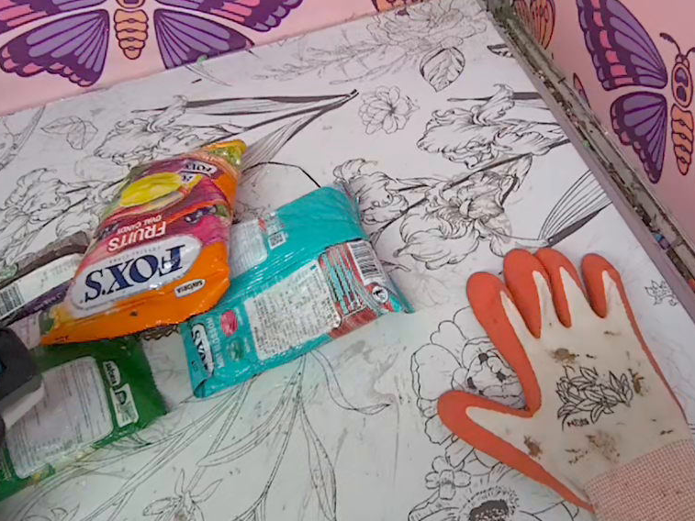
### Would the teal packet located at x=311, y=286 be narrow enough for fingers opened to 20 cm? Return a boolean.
True

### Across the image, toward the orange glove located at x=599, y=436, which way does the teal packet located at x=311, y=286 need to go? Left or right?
Right.

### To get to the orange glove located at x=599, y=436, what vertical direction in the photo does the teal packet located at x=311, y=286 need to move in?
Down.

